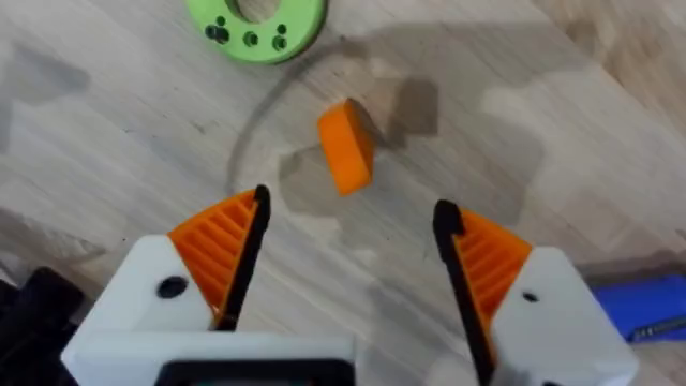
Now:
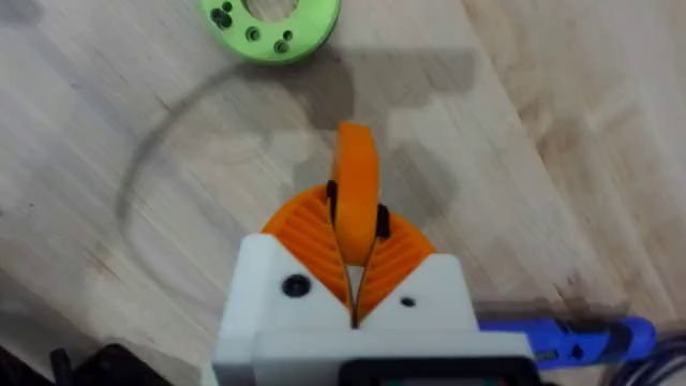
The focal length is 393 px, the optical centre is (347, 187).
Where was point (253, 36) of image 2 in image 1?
[254, 41]
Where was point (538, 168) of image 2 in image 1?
[615, 94]
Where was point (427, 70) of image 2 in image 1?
[441, 19]
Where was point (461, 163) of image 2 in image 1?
[511, 111]
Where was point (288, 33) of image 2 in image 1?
[282, 27]
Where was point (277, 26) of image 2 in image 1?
[269, 23]
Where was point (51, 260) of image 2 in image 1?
hidden
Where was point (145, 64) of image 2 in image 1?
[175, 97]
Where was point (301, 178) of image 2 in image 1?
hidden
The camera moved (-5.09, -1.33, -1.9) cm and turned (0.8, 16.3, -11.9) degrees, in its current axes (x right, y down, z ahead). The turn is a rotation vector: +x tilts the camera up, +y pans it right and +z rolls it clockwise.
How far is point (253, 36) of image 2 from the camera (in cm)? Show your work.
Same point in image 1: (254, 41)
Lens distortion: small
With the camera's turn undone = (254, 41) rotated by (-0.8, -16.3, 11.9) degrees = (162, 2)
Shift in x = 162 − 253 = -91 px
Pixels from centre = 162 − 347 = -185 px
Depth = (focal length × move right − pixels from centre × move ahead) ÷ shift = (393 × (-5.09) − (-185) × (-1.9)) ÷ (-91) = (-2000.37 − 351.5) ÷ (-91) = -2351.87 ÷ (-91) = 25.8 cm
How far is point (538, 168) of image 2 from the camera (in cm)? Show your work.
Same point in image 1: (615, 94)
Lens distortion: small
With the camera's turn undone = (615, 94) rotated by (-0.8, -16.3, 11.9) degrees = (485, 151)
Shift in x = 485 − 538 = -53 px
Pixels from centre = 485 − 347 = 138 px
Depth = (focal length × move right − pixels from centre × move ahead) ÷ shift = (393 × (-5.09) − 138 × (-1.9)) ÷ (-53) = (-2000.37 − (-262.2)) ÷ (-53) = -1738.17 ÷ (-53) = 32.8 cm
